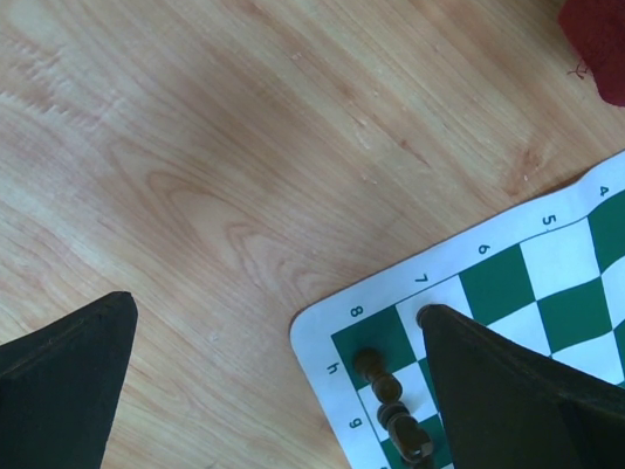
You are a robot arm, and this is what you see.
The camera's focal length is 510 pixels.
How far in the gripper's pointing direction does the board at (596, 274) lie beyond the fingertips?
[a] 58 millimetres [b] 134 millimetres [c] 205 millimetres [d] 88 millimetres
d
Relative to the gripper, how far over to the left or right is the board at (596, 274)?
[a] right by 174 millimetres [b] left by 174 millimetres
a
